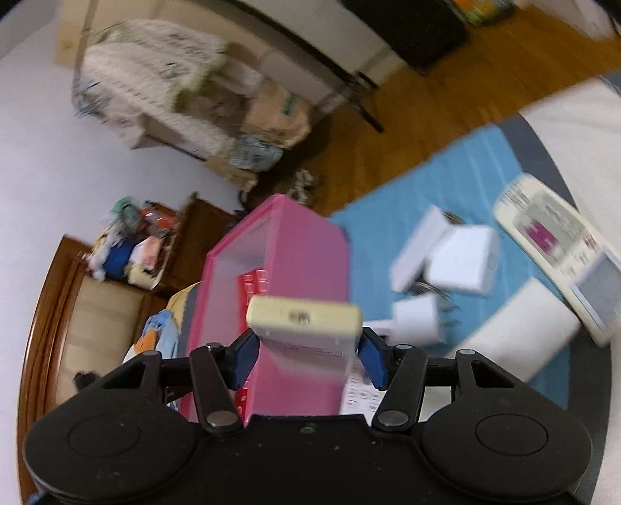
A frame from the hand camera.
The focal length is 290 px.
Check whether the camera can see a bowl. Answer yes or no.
no
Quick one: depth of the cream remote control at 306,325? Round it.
about 5 inches
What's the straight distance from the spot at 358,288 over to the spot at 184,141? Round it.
about 66 inches
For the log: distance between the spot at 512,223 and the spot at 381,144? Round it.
about 41 inches
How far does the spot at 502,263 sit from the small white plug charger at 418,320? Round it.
about 3 inches
